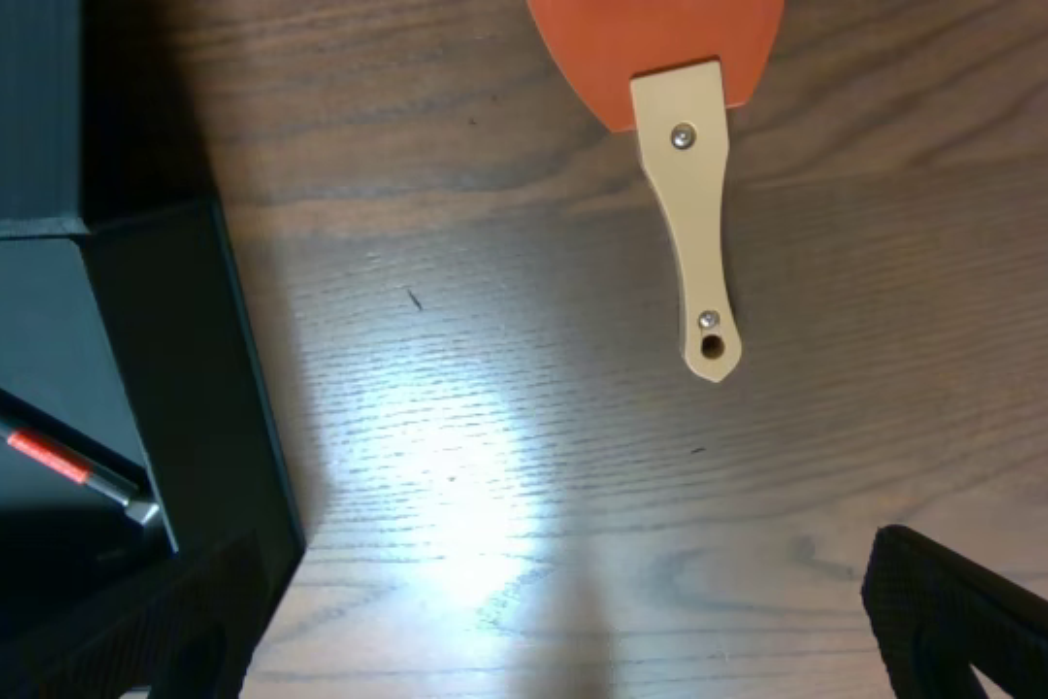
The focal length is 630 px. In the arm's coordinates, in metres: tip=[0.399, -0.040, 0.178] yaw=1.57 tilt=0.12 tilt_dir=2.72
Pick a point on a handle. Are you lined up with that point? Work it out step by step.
Handle: pixel (676, 96)
Spot straight below the gripper: (543, 288)
Error right in the picture ≈ 0.049 m
Error up in the picture ≈ 0.078 m
Picture right, in the arm's axes = (cos(yaw), sin(yaw)) = (cos(1.57), sin(1.57)) = (0.001, 1.000)
Picture up, in the arm's axes = (-sin(yaw), cos(yaw)) = (-1.000, 0.001)
Move = error right * picture right + error up * picture up = 0.049 * (0.001, 1.000) + 0.078 * (-1.000, 0.001) = (-0.078, 0.049) m
New position = tip + move = (0.399, -0.040) + (-0.078, 0.049) = (0.321, 0.009) m
Distance to move = sqrt((-0.078)^2 + 0.049^2) = 0.092 m
Lined up (within 0.02 m)? 0.092 >= 0.02, so no
